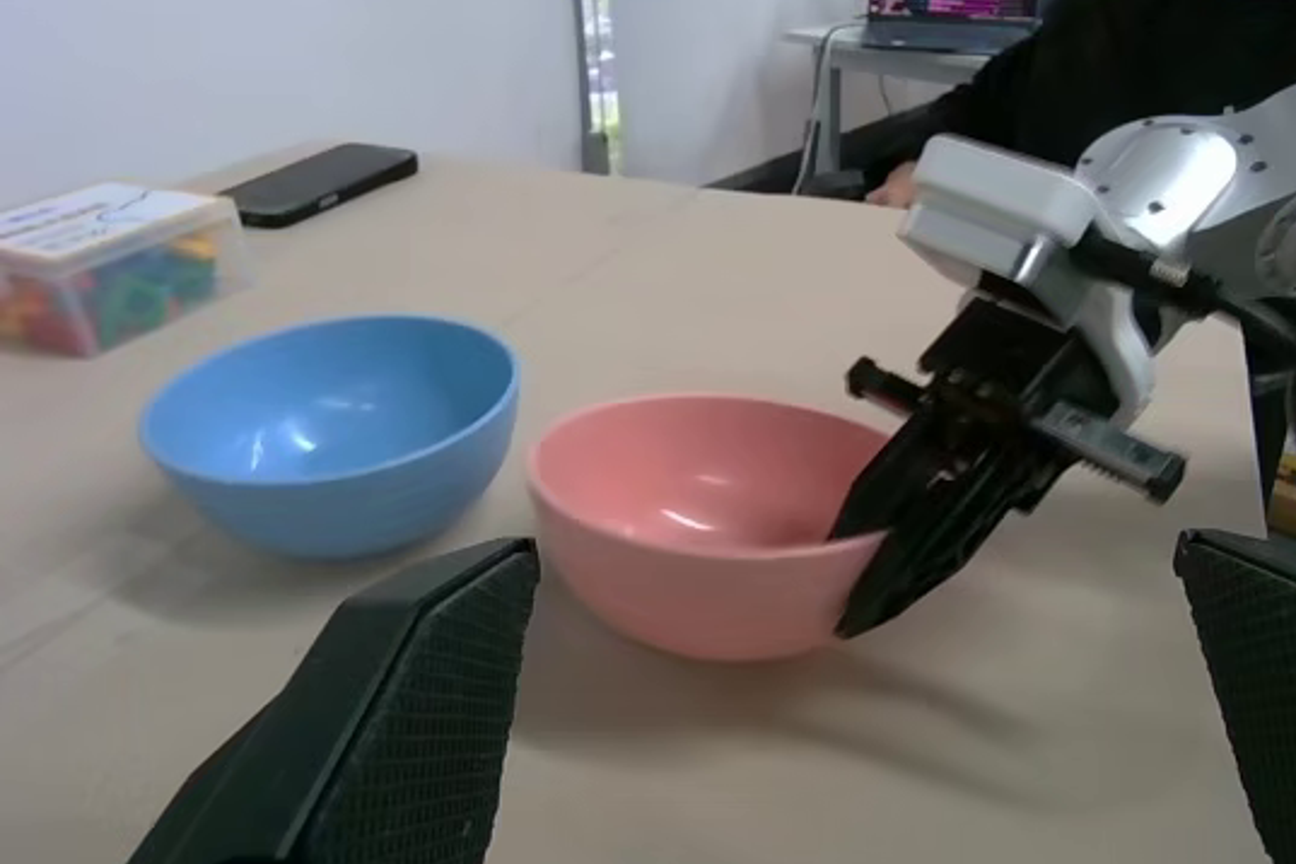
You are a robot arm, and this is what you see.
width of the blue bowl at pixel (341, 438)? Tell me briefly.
roughly 5.4 in
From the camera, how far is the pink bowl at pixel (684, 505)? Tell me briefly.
Roughly 14.4 in.
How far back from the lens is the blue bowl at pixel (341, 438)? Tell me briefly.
16.4 in, roughly.
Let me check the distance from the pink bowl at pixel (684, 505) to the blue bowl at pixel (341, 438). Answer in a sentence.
I'd say 6.5 in.
